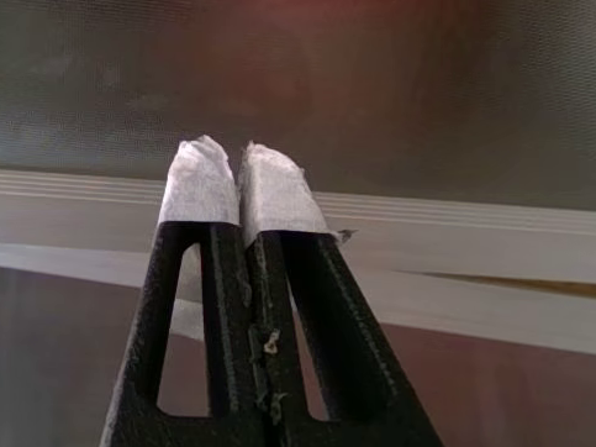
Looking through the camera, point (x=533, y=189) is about 34.3 cm away.
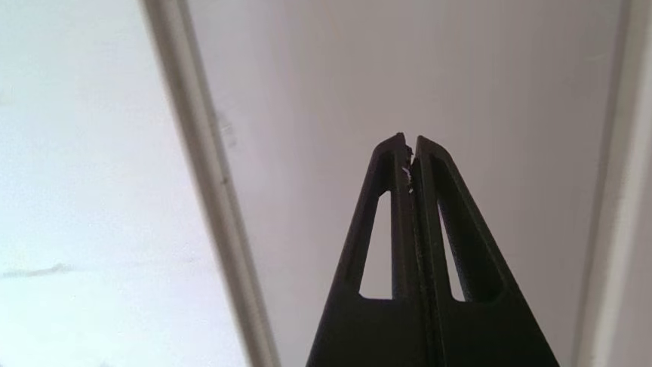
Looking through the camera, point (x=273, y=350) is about 81.3 cm away.
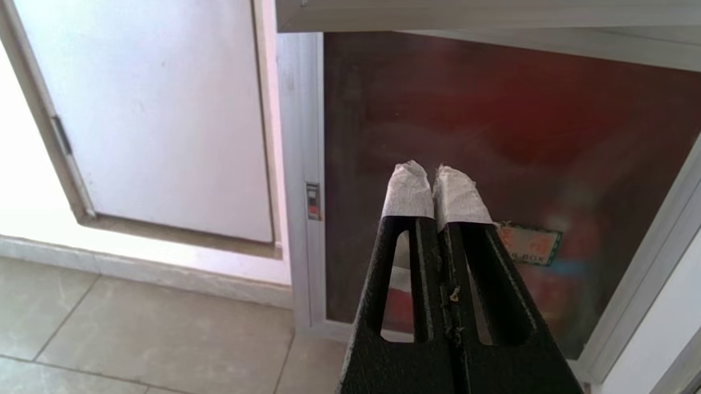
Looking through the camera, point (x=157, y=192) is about 129.4 cm away.
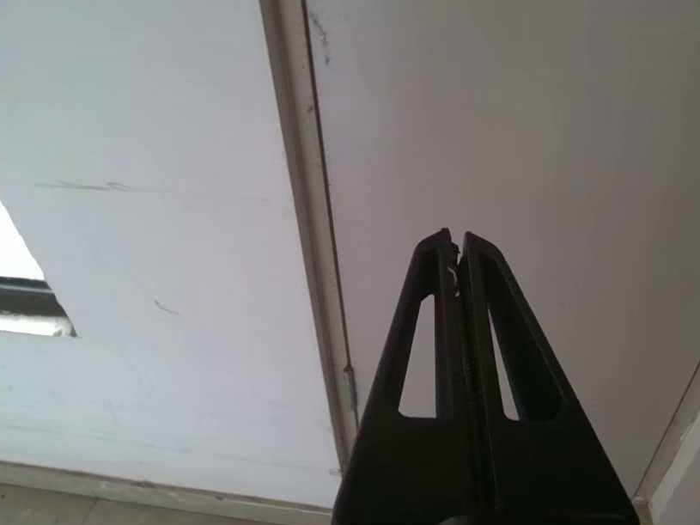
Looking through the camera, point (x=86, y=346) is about 92.4 cm away.
